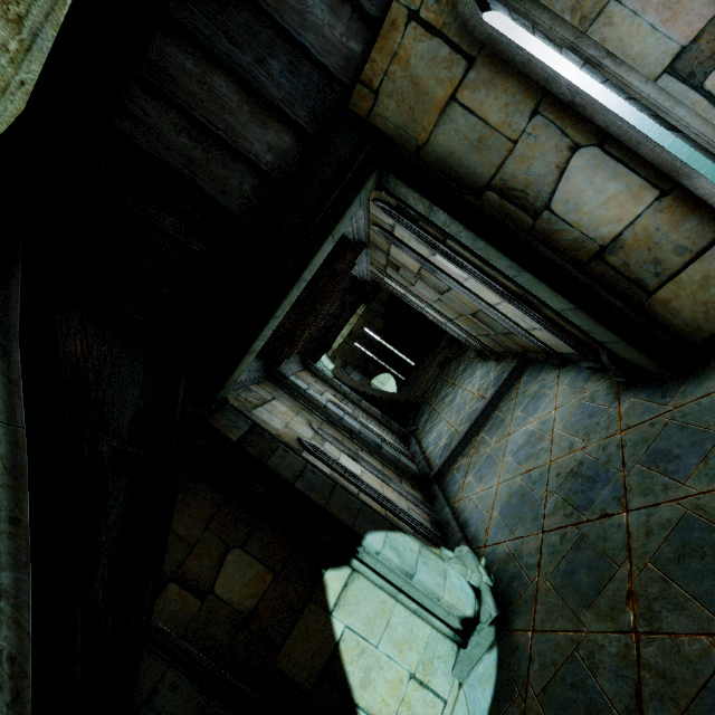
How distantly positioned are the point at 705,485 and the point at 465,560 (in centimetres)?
264

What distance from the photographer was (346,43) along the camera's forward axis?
2.77m

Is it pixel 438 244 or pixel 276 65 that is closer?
pixel 276 65

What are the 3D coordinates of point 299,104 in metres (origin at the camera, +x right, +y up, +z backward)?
(-0.44, 1.94, -2.74)

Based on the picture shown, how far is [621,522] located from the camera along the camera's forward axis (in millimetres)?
3062

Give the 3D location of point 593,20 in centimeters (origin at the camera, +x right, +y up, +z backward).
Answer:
(171, 244, -259)

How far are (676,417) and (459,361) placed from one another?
27.8 feet

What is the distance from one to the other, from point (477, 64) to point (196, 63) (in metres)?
2.36

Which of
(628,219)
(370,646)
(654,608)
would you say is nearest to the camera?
(654,608)

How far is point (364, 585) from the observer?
356cm

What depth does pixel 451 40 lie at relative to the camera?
9.68 ft

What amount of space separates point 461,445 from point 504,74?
5766mm

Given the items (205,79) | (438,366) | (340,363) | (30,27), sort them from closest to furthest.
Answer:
1. (30,27)
2. (205,79)
3. (438,366)
4. (340,363)

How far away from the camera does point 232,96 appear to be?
2.12 m

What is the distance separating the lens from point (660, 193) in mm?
2938

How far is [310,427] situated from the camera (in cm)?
575

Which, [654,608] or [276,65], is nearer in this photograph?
[276,65]

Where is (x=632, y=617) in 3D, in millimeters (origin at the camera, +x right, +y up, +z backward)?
(1947, -1836, -2527)

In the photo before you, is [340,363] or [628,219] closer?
[628,219]

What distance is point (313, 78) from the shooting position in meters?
2.69

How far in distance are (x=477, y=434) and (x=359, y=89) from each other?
5747 mm

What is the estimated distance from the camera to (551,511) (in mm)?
3865

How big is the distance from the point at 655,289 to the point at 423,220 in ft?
7.63
